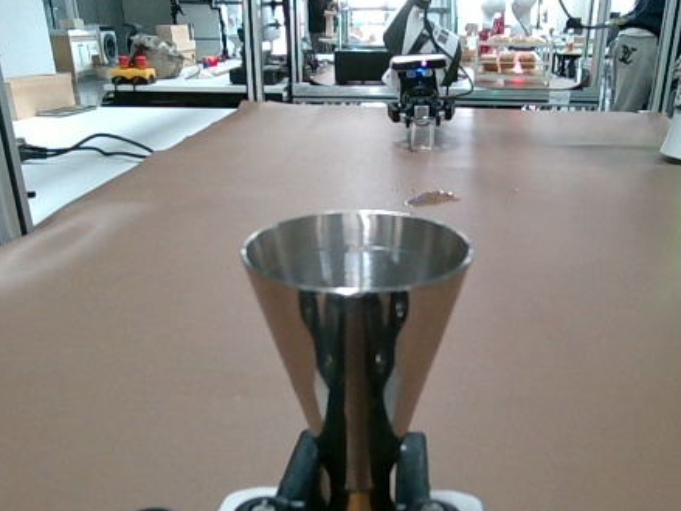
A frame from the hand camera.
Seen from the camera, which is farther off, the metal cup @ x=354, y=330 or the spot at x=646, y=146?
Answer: That would be the spot at x=646, y=146.
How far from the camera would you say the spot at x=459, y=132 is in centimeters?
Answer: It's roughly 135.5 centimeters from the lens.
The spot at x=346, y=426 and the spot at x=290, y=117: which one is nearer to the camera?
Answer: That would be the spot at x=346, y=426.
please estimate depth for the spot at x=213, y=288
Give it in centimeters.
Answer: 57.4 centimeters, roughly.
